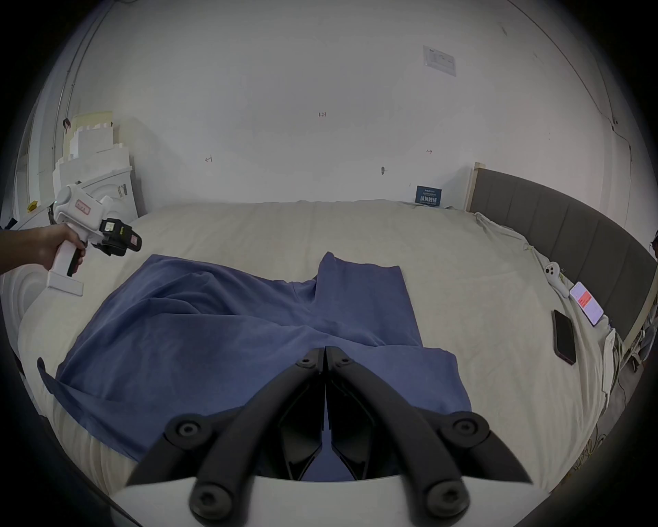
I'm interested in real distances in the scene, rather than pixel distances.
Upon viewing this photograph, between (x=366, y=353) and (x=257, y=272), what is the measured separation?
0.847 ft

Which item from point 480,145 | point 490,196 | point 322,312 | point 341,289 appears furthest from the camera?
point 480,145

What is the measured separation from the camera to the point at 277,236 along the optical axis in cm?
52.2

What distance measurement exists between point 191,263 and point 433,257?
22.44 inches

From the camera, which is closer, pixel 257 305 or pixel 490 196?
pixel 257 305

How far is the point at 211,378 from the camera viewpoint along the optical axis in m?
0.171

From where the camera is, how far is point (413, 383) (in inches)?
6.66

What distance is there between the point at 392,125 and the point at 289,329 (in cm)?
107.0

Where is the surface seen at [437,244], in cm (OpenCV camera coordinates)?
(31.7, -5.7, 51.3)

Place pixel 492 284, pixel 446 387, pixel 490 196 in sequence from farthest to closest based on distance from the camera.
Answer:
1. pixel 490 196
2. pixel 492 284
3. pixel 446 387

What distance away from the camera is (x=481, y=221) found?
2.378 ft

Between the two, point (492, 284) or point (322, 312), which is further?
point (492, 284)

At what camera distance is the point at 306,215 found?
698mm

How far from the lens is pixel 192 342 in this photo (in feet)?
0.655

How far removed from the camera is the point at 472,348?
22.5cm

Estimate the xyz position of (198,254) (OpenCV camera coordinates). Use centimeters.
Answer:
(-32.3, -2.3, 41.4)

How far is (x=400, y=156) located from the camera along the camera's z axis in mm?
909

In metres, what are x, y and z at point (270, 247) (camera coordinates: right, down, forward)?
(-0.143, -0.039, 0.460)

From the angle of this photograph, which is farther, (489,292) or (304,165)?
(304,165)

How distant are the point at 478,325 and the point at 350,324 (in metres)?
0.226

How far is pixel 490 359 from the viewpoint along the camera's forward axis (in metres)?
0.202

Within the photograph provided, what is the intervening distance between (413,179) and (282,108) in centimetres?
80.2

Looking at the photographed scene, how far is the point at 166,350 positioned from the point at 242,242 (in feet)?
1.121
